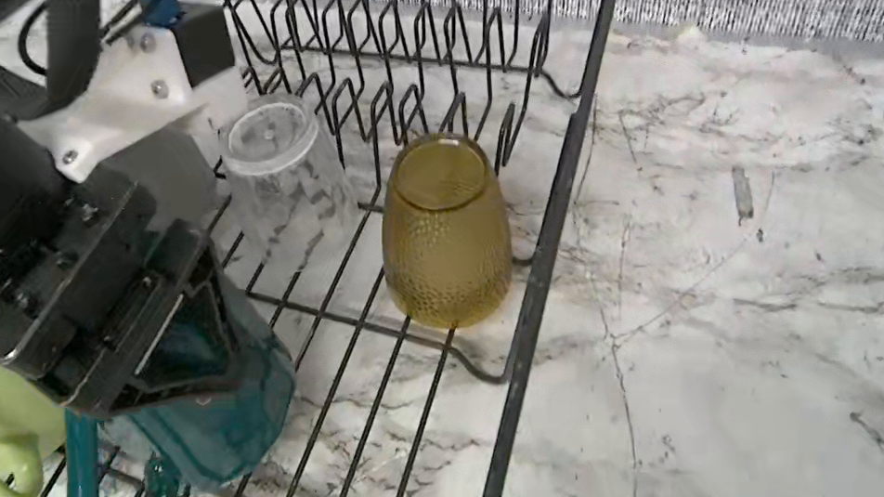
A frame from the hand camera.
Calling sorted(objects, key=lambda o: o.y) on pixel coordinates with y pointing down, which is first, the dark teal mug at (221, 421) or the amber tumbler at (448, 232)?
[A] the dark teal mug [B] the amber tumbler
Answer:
B
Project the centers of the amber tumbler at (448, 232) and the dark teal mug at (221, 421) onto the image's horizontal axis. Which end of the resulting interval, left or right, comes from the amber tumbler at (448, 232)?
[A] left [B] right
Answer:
B
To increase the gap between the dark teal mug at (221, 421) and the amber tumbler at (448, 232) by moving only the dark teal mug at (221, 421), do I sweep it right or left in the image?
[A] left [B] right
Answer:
A
